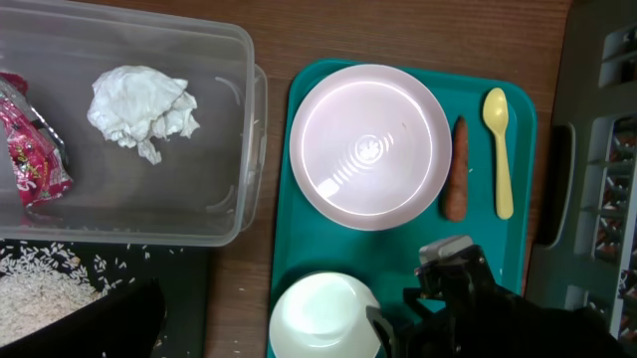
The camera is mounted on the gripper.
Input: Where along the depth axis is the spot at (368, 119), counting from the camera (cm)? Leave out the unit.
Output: 38.0
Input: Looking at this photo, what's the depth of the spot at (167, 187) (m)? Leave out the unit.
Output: 0.358
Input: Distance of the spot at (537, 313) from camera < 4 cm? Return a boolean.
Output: false
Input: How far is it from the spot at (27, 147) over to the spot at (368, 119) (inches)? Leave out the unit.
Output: 13.6
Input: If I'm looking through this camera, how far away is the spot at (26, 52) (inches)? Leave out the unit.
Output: 13.2
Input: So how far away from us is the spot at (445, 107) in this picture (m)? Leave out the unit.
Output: 0.392
